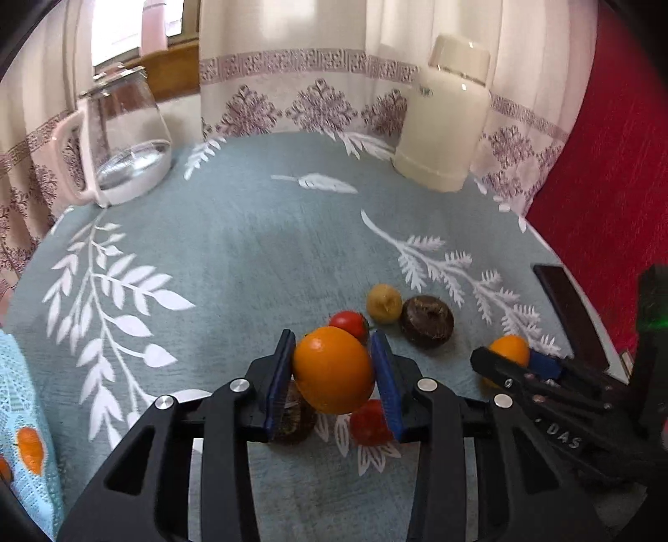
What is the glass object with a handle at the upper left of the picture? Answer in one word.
Kettle
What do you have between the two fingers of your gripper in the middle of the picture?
A round orange fruit
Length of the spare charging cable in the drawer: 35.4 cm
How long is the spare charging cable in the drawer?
35.4 cm
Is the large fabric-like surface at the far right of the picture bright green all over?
No, it's red.
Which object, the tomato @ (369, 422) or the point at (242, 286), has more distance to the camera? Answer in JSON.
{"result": "point at (242, 286)"}
